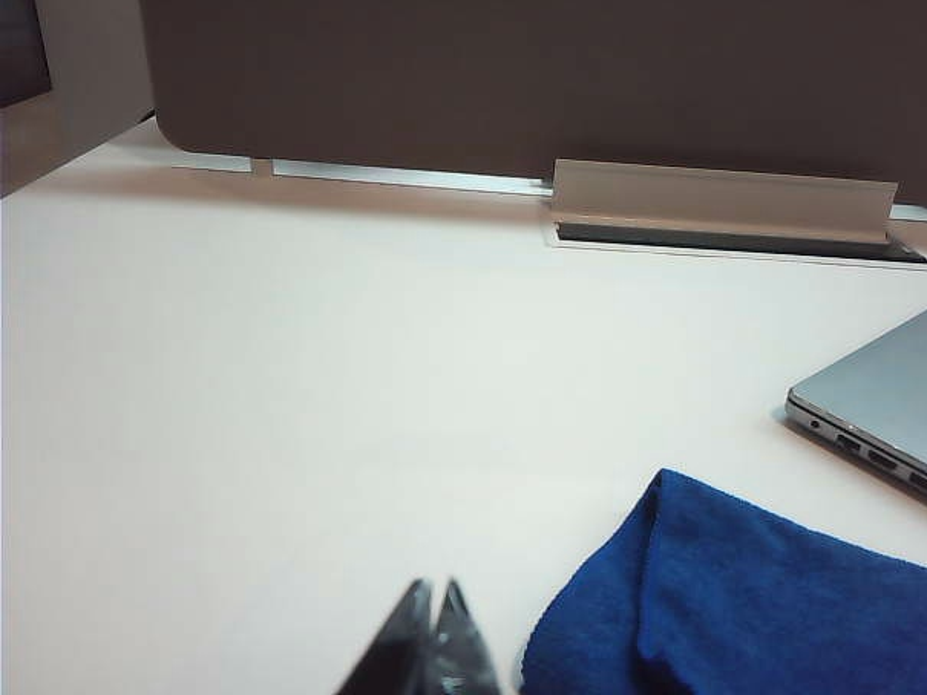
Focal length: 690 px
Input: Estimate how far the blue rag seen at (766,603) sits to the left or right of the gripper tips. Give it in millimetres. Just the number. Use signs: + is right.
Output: 116
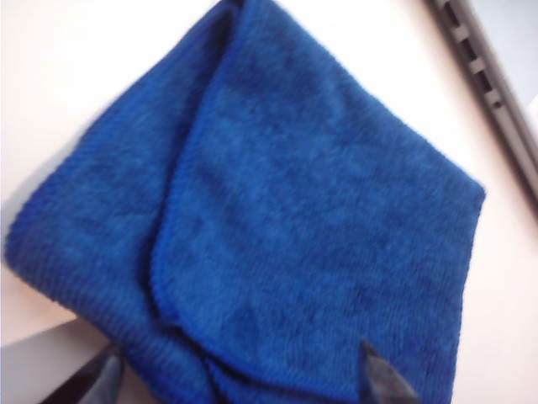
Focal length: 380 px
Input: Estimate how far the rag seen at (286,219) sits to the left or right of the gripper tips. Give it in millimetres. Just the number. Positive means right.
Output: 13
